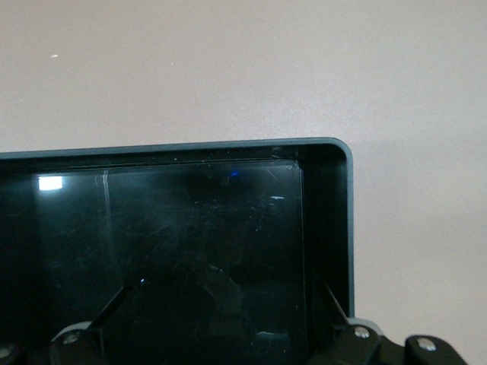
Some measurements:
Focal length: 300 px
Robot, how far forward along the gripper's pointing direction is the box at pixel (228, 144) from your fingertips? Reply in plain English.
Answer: The gripper's remaining advance to be level with the box at pixel (228, 144) is 8 mm.
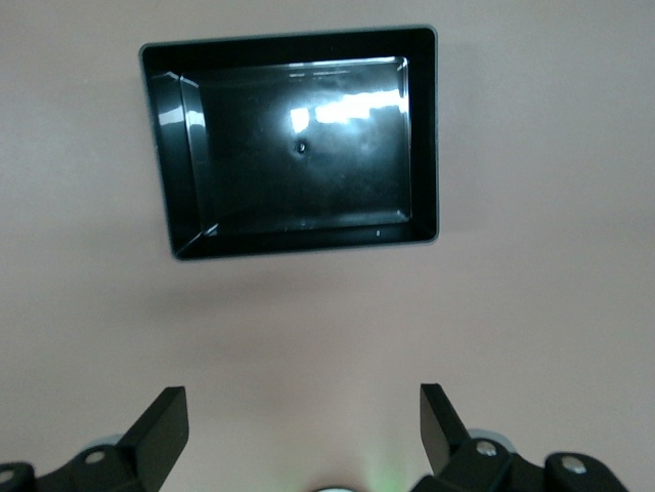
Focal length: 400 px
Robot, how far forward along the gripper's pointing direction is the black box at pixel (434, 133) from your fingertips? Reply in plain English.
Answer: The gripper's remaining advance to be level with the black box at pixel (434, 133) is 319 mm.
